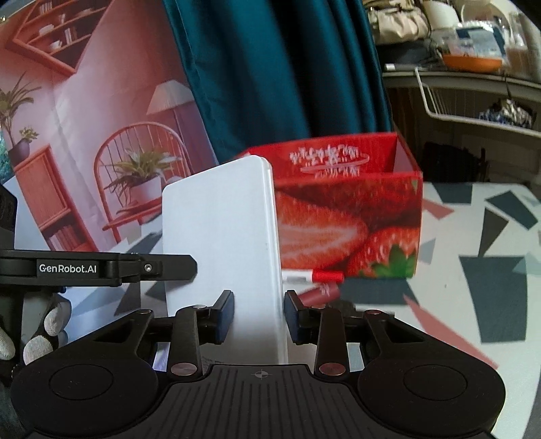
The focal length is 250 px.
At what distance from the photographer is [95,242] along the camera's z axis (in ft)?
3.036

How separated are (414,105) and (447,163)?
262mm

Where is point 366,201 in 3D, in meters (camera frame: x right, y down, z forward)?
(0.106, -0.034, 0.234)

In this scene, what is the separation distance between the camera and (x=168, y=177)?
101.4 cm

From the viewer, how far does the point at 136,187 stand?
0.958 m

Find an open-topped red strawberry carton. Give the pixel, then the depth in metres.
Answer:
(355, 230), 0.256 metres

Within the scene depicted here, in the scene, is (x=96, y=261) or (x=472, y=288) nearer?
(x=96, y=261)

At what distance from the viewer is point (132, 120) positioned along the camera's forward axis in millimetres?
857

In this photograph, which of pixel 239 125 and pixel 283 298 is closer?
pixel 283 298

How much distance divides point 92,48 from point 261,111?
0.851 m

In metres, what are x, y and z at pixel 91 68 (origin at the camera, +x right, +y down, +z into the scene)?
(-0.673, -0.676, 0.678)

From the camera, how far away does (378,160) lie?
399 mm

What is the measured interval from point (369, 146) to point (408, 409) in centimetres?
43.6

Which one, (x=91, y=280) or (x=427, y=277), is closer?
(x=91, y=280)

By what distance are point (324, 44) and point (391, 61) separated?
0.756 ft

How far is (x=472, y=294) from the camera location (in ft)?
0.659

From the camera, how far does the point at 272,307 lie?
0.134m

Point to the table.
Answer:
(490, 287)

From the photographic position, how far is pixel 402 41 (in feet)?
1.391
